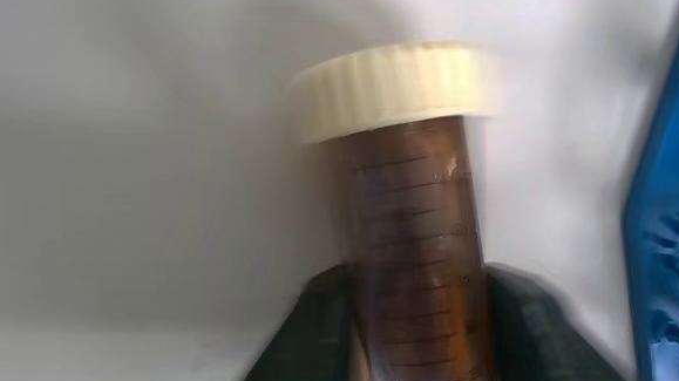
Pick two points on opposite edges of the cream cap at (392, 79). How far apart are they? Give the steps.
Actual size ≈ 1.2 cm
Edge pixels: (387, 46), (399, 124)
Size in pixels = √((399 - 387)² + (124 - 46)²) = 79 px
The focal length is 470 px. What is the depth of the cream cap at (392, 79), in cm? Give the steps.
Distance from the camera = focal length × actual size / size in pixels = 470 × 1.2 / 79 = 7.1 cm
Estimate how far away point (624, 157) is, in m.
0.12
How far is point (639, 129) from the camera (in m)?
0.12
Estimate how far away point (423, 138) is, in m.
0.08
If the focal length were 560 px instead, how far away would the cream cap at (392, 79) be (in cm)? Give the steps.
Distance from the camera = focal length × actual size / size in pixels = 560 × 1.2 / 79 = 8.5 cm
